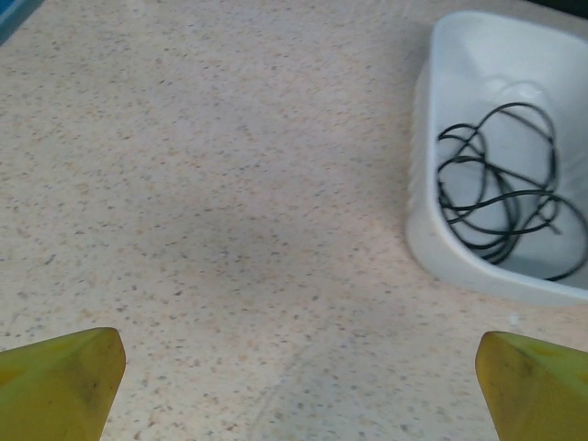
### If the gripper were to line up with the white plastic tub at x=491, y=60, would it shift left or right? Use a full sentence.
Compared with the jaws, the white plastic tub at x=491, y=60 is off to the right.

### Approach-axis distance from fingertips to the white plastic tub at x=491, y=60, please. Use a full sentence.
Looking down the gripper's axis, the fingertips are behind the white plastic tub at x=491, y=60 by 0.305 metres.

